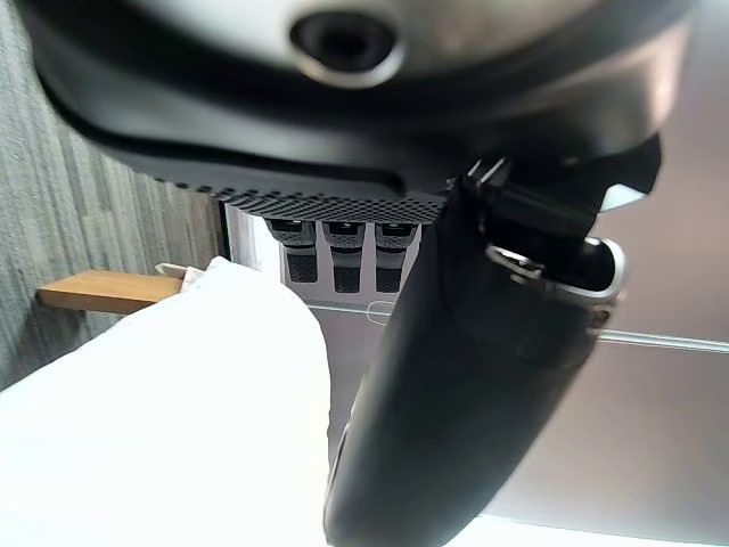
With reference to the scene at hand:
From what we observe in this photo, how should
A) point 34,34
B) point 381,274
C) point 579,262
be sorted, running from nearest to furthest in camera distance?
point 34,34
point 579,262
point 381,274

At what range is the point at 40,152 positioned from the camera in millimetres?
729

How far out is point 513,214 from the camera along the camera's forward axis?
0.060 m

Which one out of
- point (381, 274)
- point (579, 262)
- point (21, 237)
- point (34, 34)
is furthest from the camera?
point (21, 237)

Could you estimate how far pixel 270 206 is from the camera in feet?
0.274

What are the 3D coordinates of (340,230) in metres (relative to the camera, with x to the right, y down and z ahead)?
(-0.017, -0.023, 0.143)

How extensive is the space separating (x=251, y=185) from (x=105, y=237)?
1102 mm

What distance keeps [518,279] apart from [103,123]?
7.2 cm

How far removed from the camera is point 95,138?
0.184ft

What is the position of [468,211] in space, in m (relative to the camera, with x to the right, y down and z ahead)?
(0.016, -0.014, 0.062)

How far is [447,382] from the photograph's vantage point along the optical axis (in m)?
0.068

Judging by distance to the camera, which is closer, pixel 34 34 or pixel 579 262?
pixel 34 34

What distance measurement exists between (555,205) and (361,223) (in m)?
0.088

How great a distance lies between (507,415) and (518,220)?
0.037m

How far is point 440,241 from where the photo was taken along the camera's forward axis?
0.066m

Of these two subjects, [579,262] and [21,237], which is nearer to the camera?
[579,262]

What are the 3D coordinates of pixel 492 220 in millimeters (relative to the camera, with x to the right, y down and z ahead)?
(20, -12, 61)

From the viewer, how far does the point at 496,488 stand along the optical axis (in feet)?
0.239

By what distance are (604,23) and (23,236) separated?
1031 millimetres

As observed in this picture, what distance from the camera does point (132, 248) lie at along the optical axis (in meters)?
1.003

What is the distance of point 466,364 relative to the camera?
0.067m

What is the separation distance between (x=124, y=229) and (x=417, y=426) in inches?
45.94

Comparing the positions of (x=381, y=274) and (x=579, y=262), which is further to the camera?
(x=381, y=274)
